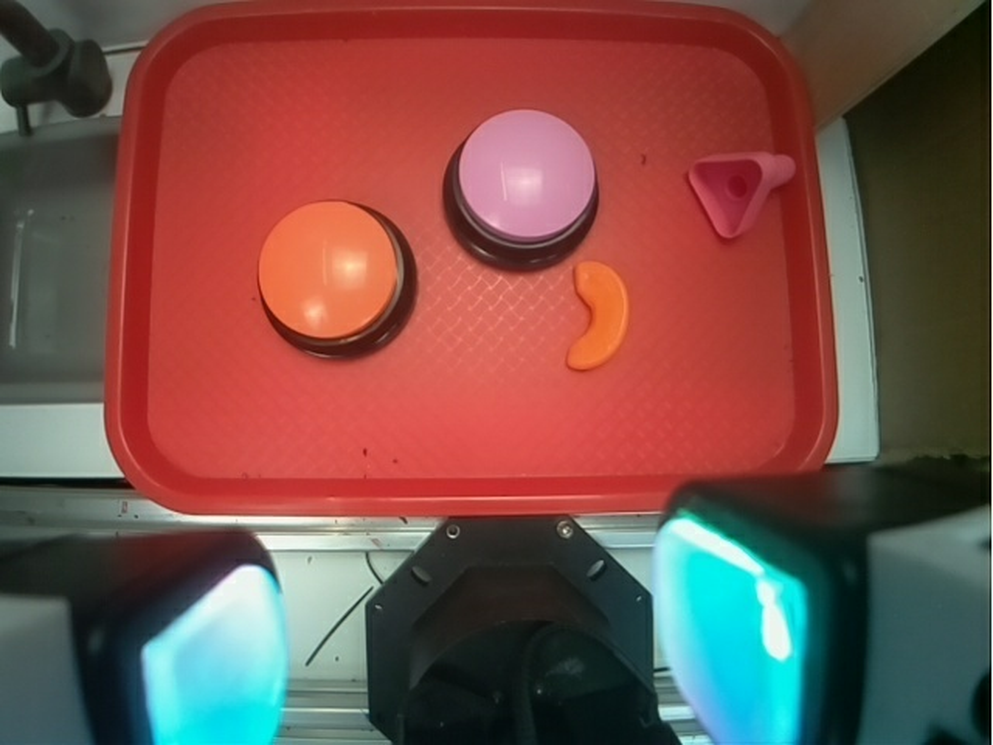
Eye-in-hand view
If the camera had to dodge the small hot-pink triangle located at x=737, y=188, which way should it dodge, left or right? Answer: left
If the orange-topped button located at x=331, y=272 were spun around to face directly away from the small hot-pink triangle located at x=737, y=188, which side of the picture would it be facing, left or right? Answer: left
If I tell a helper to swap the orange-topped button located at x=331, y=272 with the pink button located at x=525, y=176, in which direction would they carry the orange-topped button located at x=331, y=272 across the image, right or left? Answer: right
